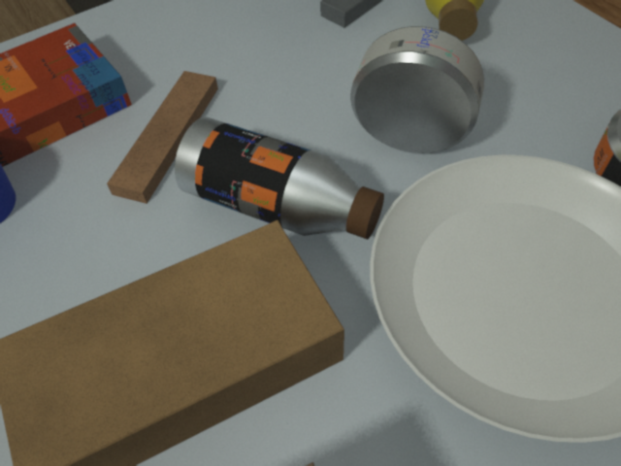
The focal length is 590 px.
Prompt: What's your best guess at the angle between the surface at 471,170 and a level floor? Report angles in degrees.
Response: 40

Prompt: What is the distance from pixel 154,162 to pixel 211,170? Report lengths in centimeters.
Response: 6.8

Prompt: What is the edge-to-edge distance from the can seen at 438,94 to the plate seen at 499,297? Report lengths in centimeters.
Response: 1.6

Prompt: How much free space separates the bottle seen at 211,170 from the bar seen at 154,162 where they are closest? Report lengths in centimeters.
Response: 2.7

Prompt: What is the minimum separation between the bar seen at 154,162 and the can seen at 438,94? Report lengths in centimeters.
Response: 11.8

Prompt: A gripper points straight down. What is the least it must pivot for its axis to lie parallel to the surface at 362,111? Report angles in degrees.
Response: 1

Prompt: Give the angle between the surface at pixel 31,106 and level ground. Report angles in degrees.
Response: 0

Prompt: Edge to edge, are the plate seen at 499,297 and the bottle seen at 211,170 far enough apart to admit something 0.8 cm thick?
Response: No

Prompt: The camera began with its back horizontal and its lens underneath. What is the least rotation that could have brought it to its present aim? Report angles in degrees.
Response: 36

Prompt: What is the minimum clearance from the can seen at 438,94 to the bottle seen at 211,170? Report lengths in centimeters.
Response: 4.8

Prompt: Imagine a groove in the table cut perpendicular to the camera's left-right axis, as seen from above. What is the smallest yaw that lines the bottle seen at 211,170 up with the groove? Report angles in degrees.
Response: 62

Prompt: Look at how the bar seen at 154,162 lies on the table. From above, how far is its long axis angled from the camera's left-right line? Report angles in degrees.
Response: 72

